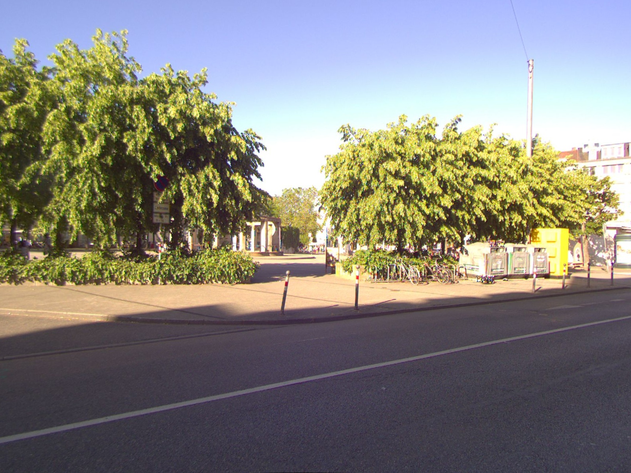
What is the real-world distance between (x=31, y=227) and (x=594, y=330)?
47.1ft

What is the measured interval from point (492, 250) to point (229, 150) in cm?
1189

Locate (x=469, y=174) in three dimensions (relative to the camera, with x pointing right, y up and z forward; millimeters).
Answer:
(6899, 2656, 17685)

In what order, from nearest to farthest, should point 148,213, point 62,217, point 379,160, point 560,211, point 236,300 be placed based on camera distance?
1. point 236,300
2. point 62,217
3. point 148,213
4. point 379,160
5. point 560,211

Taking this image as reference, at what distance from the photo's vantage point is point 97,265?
1262 cm

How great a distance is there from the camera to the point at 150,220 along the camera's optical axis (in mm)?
14689

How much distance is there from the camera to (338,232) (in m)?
18.1

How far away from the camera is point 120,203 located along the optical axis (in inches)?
501

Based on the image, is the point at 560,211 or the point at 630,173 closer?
the point at 560,211

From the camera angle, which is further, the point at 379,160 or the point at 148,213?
the point at 379,160

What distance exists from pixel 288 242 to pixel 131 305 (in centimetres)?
6394

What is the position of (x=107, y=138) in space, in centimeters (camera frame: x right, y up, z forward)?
(-662, 301, 1218)

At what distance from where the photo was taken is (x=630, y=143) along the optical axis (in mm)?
68252

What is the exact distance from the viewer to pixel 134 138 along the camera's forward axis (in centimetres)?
1185

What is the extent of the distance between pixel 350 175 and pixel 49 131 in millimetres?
10430

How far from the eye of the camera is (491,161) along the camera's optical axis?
18.2m

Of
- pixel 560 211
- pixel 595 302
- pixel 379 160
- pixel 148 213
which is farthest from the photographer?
pixel 560 211

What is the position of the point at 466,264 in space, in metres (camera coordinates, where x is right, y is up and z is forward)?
(6.83, -1.24, 17.81)

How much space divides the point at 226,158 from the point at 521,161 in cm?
1424

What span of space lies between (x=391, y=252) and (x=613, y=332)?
9.73 metres

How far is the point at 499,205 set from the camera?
18.6m

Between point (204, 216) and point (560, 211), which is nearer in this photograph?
point (204, 216)

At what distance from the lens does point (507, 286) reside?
14.6 meters
